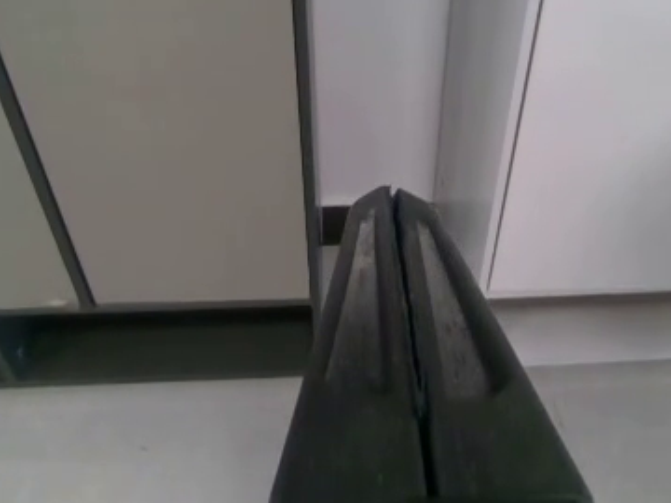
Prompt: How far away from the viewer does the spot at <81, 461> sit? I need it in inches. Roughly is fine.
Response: About 21 in from the camera.

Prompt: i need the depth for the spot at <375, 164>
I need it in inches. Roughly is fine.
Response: Roughly 27 in from the viewpoint.

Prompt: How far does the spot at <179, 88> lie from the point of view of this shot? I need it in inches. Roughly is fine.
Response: Its depth is about 16 in.

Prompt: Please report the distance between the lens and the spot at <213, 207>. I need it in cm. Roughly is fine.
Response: The depth is 46 cm.

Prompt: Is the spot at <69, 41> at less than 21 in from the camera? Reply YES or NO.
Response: YES

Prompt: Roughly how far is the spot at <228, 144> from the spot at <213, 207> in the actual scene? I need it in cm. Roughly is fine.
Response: Around 6 cm, point to point.

